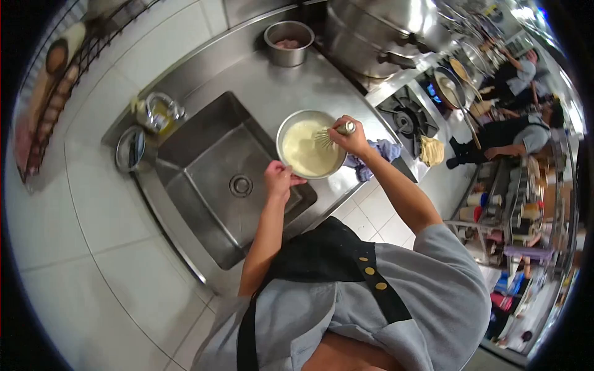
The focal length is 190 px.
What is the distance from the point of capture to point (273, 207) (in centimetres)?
44.6

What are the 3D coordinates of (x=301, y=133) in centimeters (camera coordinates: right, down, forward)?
(0.8, -14.5, 57.6)

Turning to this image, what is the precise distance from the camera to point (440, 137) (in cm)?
83.6

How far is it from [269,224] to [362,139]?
0.998 feet

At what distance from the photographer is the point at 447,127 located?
802 mm

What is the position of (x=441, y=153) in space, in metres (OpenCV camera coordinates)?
(0.718, -0.135, 0.755)

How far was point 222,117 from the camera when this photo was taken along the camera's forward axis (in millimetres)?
763

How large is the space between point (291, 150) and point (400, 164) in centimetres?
49.6

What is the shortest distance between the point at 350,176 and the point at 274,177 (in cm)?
27.5

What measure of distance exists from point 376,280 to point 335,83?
66.4cm

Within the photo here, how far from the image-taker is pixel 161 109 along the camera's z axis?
47.9 cm

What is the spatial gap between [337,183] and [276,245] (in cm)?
30.3

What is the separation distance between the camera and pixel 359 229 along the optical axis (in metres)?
1.475

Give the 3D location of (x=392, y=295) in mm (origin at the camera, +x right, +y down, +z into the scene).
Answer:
(119, 145, 188)

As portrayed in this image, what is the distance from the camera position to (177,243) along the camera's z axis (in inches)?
20.54

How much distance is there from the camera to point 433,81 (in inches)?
31.20

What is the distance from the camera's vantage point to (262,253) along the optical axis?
15.59 inches
